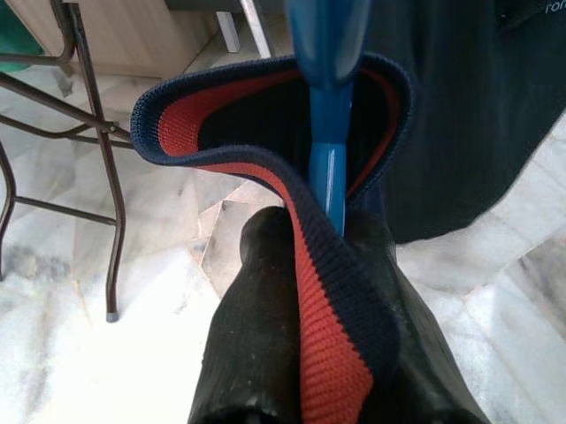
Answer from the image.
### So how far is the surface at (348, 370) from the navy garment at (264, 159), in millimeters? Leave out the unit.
43

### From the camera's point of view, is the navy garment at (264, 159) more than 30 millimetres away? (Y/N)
Y

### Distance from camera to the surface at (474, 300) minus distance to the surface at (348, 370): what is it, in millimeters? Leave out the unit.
629

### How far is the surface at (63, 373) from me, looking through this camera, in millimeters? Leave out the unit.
760

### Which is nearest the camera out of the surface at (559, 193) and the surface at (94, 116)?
surface at (94, 116)

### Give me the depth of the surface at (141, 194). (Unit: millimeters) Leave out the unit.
1003

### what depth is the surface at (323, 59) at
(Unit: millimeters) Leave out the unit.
74

